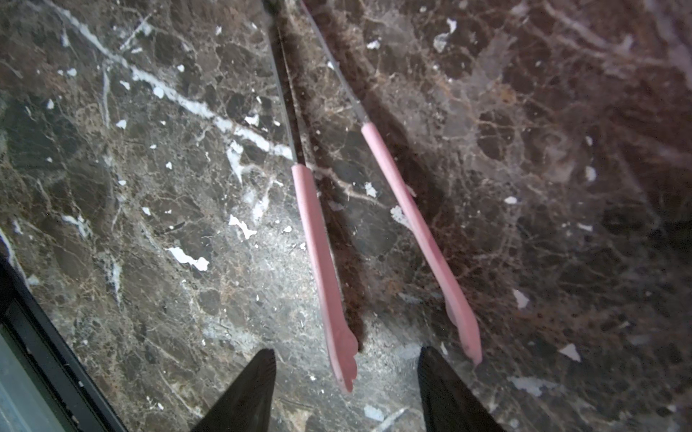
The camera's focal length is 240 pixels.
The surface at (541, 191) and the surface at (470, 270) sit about 4.2 centimeters from each other.
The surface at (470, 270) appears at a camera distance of 11.1 centimeters.
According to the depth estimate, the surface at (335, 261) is 12.8 centimeters from the camera.
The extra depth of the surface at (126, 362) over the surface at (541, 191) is 7.4 centimeters.
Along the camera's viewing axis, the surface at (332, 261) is 11.7 centimeters out.
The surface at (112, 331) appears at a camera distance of 17.7 centimeters.
